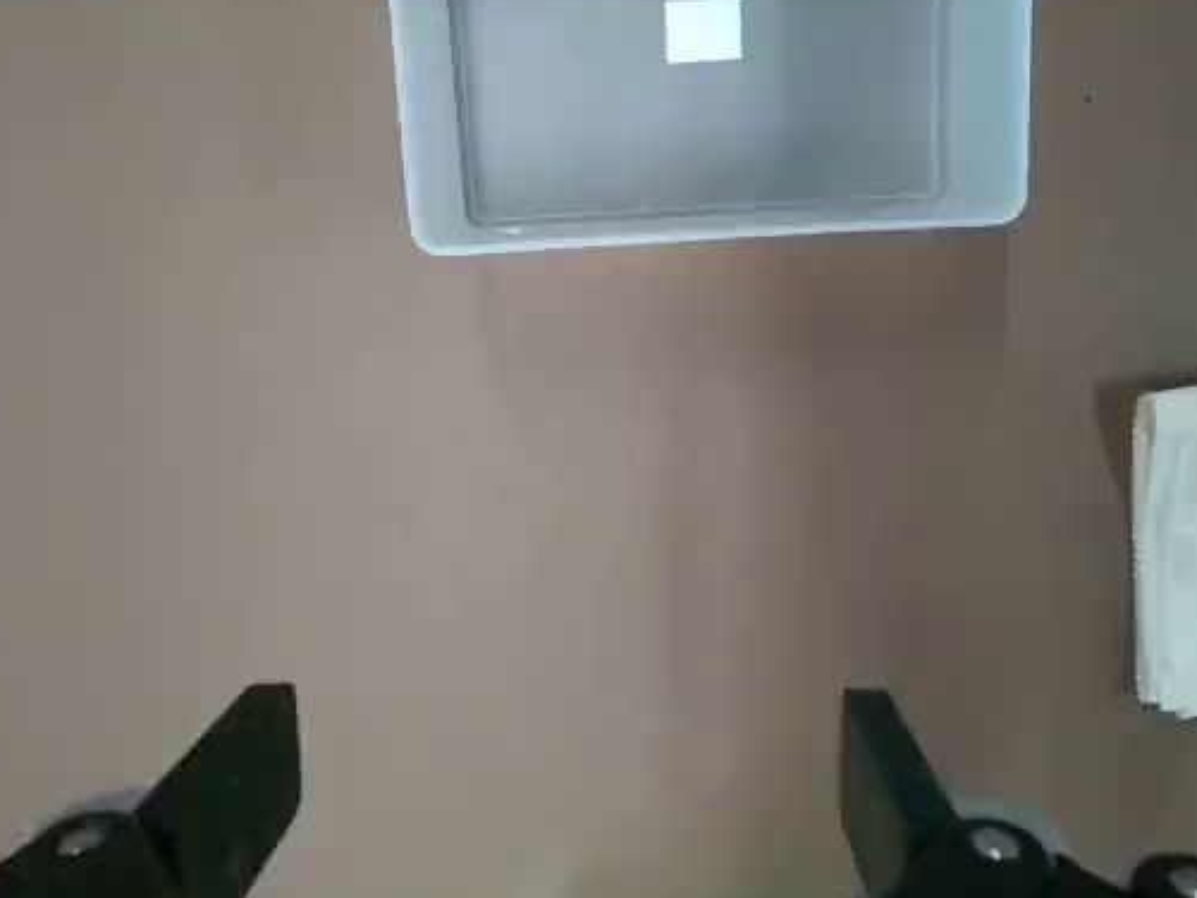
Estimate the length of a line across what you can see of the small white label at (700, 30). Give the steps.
Physical size ≈ 4.5 cm
Edge pixels: (665, 32), (739, 28)
Apparent size = √((739 − 665)² + (32 − 28)²) = 74 px
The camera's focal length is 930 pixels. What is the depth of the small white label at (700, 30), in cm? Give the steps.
Distance = focal length × physical size / apparent size = 930 × 4.5 / 74 = 56.6 cm
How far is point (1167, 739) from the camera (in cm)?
63.7
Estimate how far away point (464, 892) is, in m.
0.668
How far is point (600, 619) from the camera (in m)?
0.627
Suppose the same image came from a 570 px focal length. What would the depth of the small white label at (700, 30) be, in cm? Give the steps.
Distance = focal length × physical size / apparent size = 570 × 4.5 / 74 = 34.7 cm
